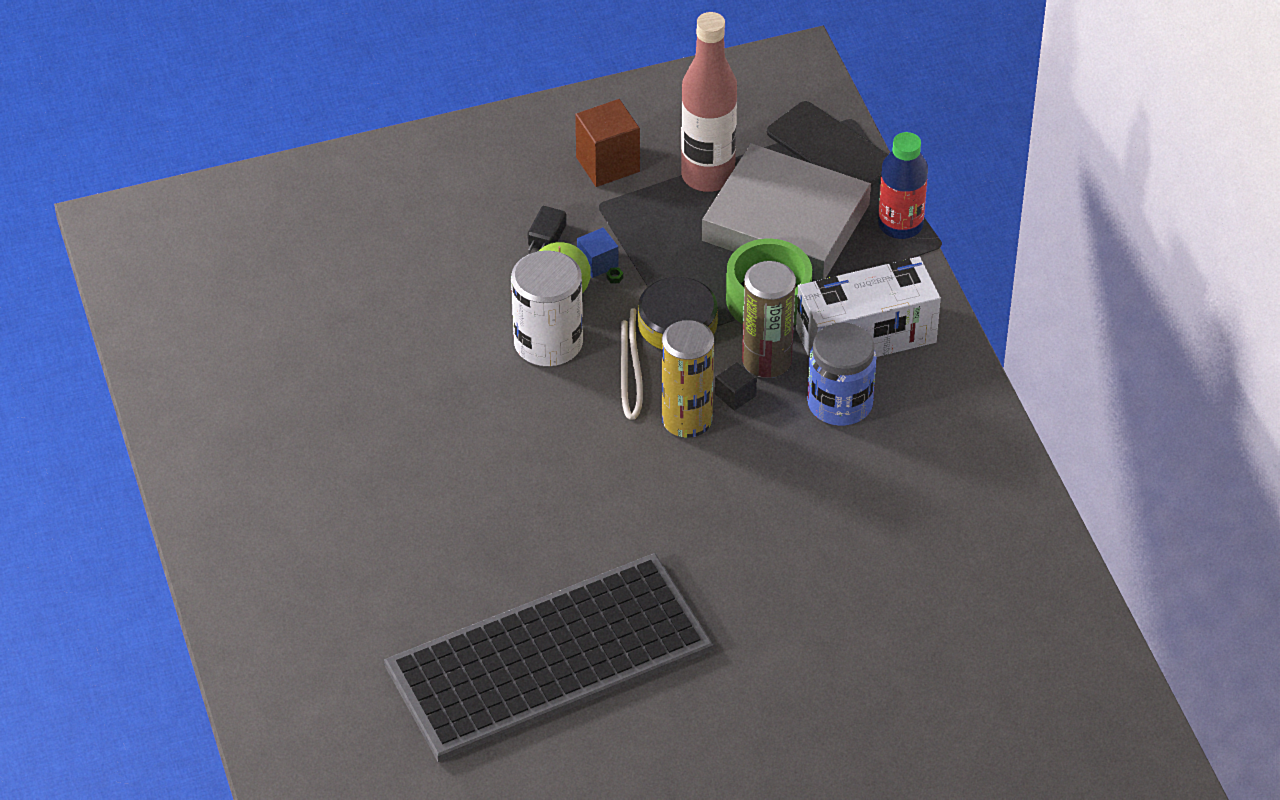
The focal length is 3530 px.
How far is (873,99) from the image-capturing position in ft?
17.242

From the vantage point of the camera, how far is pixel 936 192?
5131mm

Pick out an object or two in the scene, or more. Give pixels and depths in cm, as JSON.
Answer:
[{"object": "phone", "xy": [827, 143], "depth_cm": 396.3}]

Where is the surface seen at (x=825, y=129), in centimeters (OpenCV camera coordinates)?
(20.9, -30.5, 397.8)

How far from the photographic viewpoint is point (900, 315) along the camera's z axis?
12.236ft

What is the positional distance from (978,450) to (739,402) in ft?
0.839

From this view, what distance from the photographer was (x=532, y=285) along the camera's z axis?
3690 millimetres

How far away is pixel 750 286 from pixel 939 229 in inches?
57.71

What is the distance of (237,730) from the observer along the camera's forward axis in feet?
11.347

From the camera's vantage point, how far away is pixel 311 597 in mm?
3564

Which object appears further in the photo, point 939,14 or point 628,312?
point 939,14

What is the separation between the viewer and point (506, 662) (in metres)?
3.490

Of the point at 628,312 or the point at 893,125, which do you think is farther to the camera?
the point at 893,125

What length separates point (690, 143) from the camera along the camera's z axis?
388.0cm

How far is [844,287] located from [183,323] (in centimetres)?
71.3

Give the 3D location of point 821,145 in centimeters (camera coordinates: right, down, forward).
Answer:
(20.4, -28.6, 396.1)

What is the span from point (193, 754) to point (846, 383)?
1.243 meters

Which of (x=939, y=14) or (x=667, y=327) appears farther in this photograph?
(x=939, y=14)
